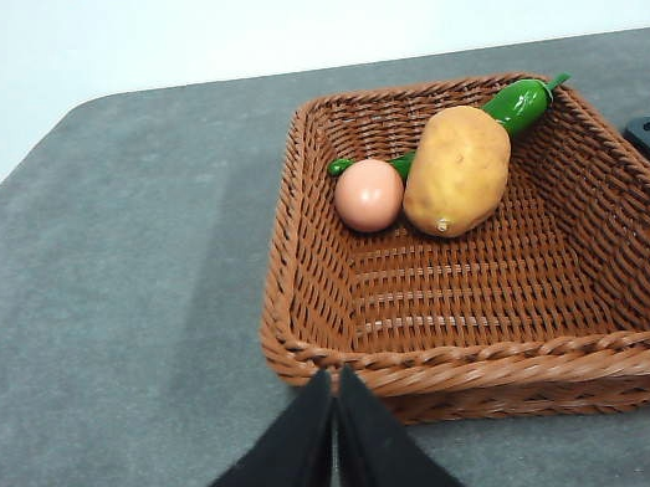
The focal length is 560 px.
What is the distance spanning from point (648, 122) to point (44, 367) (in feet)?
1.562

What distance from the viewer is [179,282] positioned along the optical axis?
0.358 meters

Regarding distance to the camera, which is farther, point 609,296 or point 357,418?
point 609,296

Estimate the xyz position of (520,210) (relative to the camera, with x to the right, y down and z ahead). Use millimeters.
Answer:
(127, -22, 367)

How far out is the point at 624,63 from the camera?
600mm

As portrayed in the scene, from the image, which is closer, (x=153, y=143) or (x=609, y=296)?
(x=609, y=296)

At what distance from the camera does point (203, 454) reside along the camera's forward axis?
24.9 cm

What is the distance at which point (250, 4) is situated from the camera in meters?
0.655

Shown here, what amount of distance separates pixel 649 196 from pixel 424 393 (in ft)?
0.544

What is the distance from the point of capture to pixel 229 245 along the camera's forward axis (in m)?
0.389

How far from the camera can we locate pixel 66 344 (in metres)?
0.321

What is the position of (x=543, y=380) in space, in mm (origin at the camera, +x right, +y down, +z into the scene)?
(74, 47, 191)

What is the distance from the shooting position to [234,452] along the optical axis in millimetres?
247

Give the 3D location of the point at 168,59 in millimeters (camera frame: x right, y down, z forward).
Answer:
(-187, -221, 684)

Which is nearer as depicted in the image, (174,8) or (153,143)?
(153,143)

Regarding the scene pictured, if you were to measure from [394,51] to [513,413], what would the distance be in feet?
1.803

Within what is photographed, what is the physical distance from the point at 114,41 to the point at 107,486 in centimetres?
57.0

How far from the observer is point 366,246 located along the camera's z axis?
34.8 centimetres

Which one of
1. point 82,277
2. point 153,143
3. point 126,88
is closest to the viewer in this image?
point 82,277

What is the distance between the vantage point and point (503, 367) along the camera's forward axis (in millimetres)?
191

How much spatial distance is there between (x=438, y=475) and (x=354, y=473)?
2.2 centimetres

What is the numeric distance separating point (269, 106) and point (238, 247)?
277 mm

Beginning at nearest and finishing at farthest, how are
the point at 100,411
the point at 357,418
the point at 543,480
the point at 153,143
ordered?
the point at 357,418, the point at 543,480, the point at 100,411, the point at 153,143
